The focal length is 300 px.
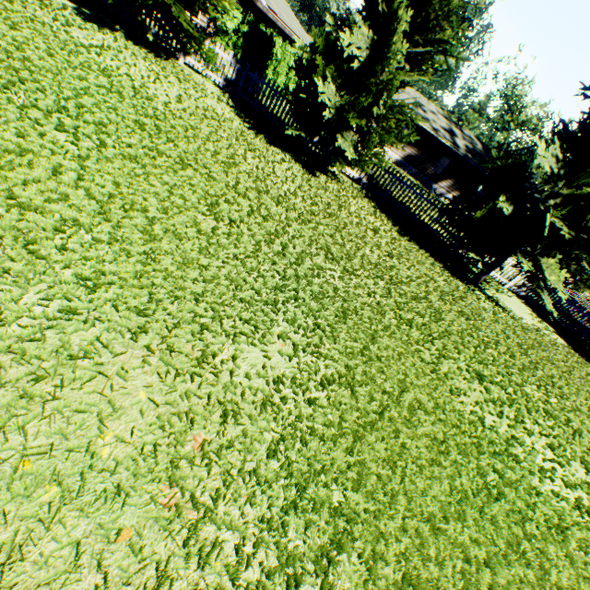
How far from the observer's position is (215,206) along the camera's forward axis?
16.2ft

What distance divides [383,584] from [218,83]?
1486 cm

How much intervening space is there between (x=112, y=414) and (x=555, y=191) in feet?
37.3

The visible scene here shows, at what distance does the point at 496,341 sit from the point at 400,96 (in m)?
30.6

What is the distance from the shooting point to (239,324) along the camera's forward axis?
3340 millimetres

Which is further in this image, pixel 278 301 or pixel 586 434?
pixel 586 434

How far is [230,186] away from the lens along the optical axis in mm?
5805

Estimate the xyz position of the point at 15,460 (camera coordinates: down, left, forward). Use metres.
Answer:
(0.96, 1.62, 1.71)

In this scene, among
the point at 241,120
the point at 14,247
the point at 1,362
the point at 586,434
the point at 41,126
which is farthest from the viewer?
the point at 241,120

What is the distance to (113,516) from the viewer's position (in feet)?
5.62

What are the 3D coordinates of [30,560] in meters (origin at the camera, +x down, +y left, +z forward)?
(1.34, 1.34, 1.49)

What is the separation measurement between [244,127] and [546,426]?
11.2m

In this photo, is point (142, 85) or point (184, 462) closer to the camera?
point (184, 462)

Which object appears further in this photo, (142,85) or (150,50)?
(150,50)

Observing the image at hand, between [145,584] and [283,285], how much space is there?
129 inches

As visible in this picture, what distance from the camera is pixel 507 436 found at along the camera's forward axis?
4613mm

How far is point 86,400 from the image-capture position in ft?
6.73

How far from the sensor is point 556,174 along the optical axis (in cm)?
825

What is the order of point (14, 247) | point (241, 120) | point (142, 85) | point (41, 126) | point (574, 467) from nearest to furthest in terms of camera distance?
1. point (14, 247)
2. point (41, 126)
3. point (574, 467)
4. point (142, 85)
5. point (241, 120)

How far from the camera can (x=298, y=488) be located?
7.85ft

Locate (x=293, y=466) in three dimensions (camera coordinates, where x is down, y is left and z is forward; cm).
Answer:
(143, 1, 245)

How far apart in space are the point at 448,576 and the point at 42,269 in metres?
4.36

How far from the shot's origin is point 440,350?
5473 mm
